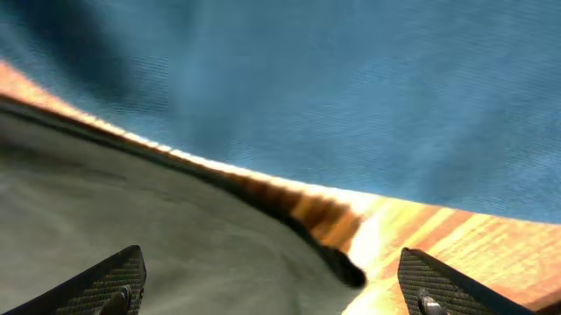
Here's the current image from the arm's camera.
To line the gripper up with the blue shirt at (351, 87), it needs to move 2 cm right.
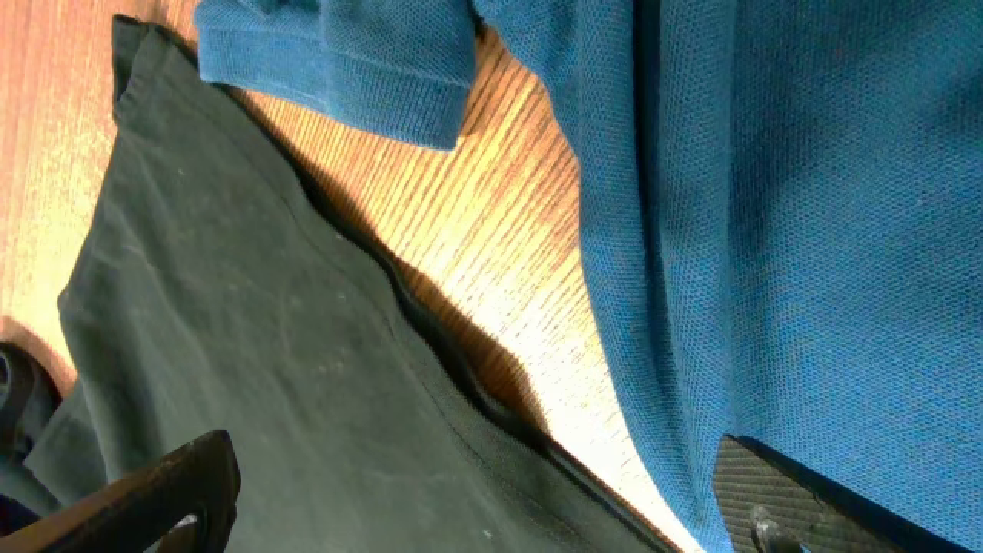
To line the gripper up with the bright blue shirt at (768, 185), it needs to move 7 cm right.
